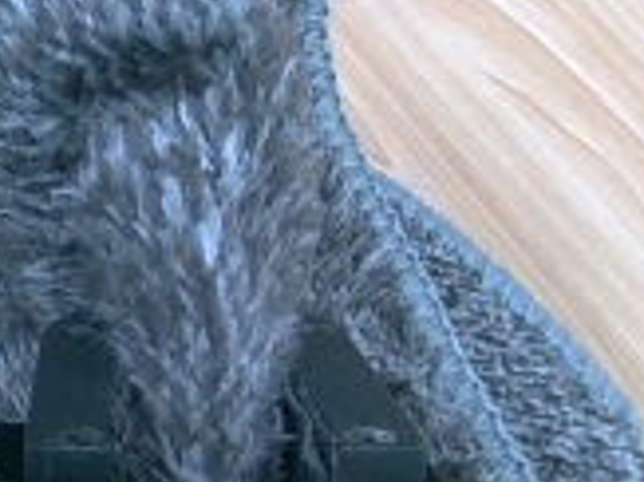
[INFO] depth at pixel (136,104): 3.5 in
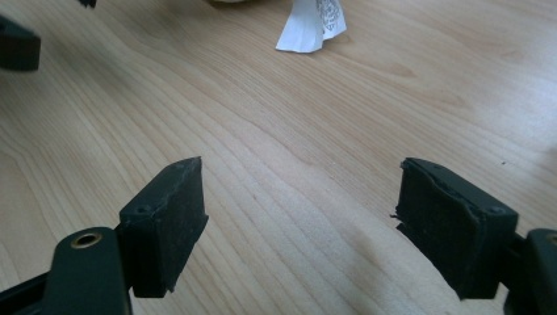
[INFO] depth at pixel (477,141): 6.1 in
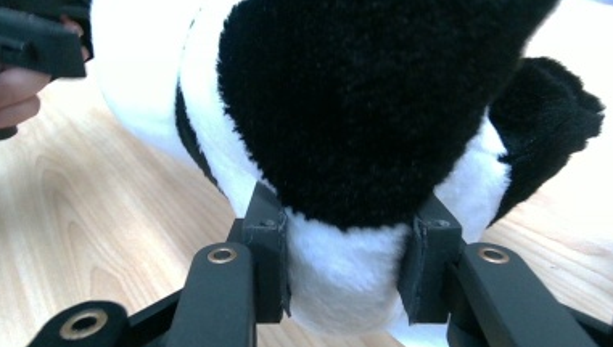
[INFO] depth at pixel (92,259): 10.1 in
